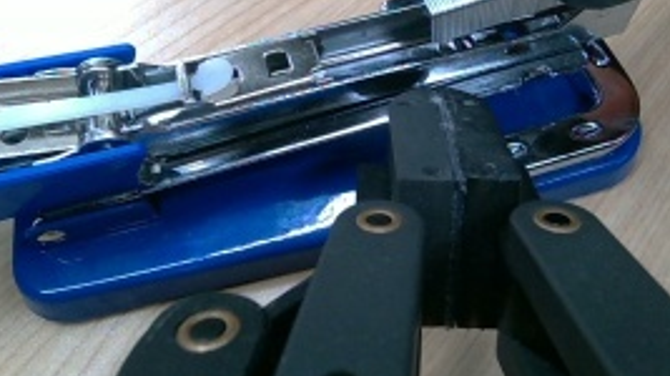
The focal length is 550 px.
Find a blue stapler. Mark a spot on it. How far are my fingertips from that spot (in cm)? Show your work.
Where the fingertips would meet: pixel (427, 137), depth: about 11.2 cm
Blue stapler: pixel (166, 171), depth: about 9.7 cm
Forward = object depth - fingertip depth = 9.7 - 11.2 = -1.5 cm
Right of the fingertips: about -4.8 cm
Down from the fingertips: about 0.6 cm
Distance = sqrt(forward^2 + right^2 + down^2) = sqrt((-1.5)^2 + (-4.8)^2 + 0.6^2) = 5.1 cm
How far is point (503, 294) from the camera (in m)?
0.064
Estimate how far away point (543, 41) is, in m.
0.111
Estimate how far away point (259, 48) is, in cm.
10.1
